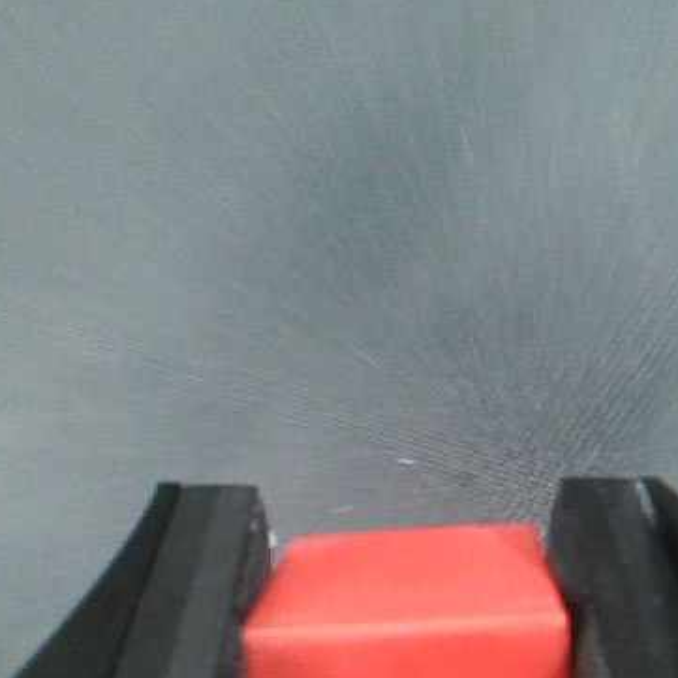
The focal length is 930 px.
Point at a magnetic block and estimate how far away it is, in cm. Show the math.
Pixel: (408, 650)
Edge pixels: (247, 660), (568, 647)
Span in the image = √((568 - 247)² + (660 - 647)²) = 321 px
Physical span ≈ 3.2 cm
Depth = focal length · physical span / span in the image = 930 · 3.2 / 321 = 9.3 cm
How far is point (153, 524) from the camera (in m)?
0.102
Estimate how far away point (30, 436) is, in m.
0.250
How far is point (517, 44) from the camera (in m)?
0.273
